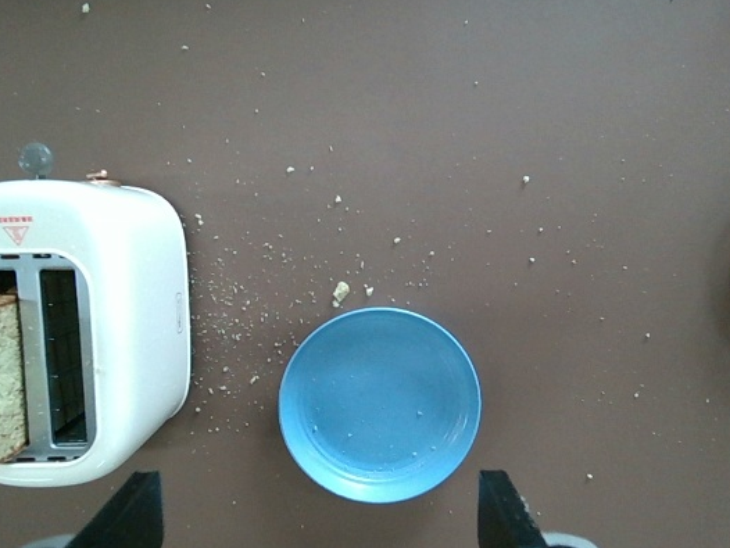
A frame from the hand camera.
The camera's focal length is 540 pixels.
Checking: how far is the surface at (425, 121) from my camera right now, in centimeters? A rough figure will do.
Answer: 52 cm, roughly.
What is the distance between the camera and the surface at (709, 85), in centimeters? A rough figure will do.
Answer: The camera is 53 cm from the surface at (709, 85).
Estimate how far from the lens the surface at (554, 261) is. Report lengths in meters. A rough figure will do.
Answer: The depth is 0.54 m.
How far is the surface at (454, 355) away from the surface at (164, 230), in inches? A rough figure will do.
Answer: Just about 11 in.
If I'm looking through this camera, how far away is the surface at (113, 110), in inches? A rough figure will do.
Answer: It's roughly 20 in from the lens.
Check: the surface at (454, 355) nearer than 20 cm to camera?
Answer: no
